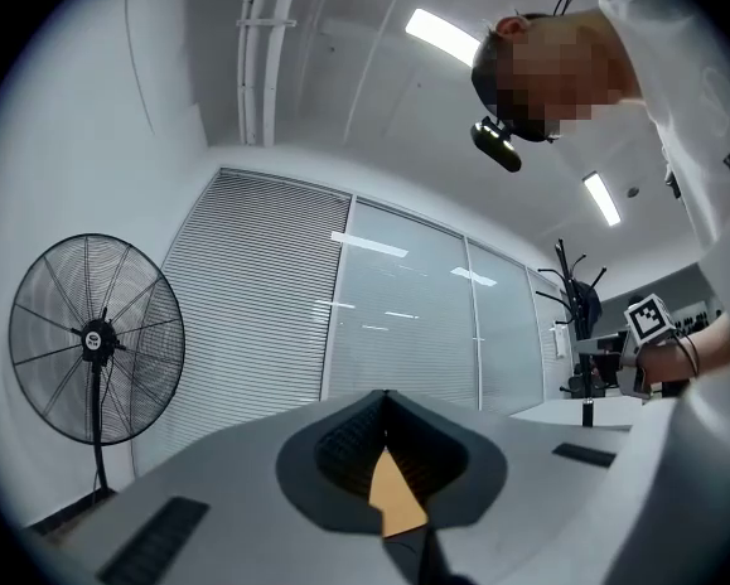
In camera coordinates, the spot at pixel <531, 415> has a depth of 1093 millimeters.
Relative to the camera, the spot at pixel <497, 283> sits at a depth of 1616 millimeters.
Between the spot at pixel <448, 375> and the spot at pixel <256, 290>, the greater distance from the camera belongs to the spot at pixel <448, 375>.
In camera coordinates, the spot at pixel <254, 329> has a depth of 920 millimeters.
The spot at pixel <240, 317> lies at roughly 918 millimeters from the camera.
